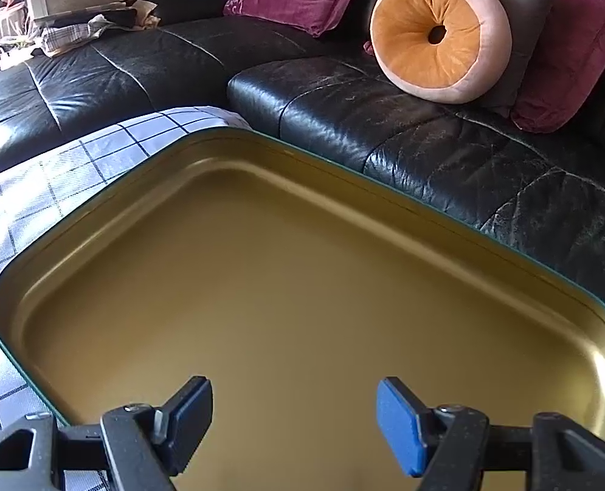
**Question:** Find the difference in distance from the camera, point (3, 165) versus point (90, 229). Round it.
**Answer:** Close to 26 in.

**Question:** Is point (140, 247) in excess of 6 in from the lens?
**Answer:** yes

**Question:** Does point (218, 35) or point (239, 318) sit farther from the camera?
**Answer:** Point (218, 35) is the more distant one.

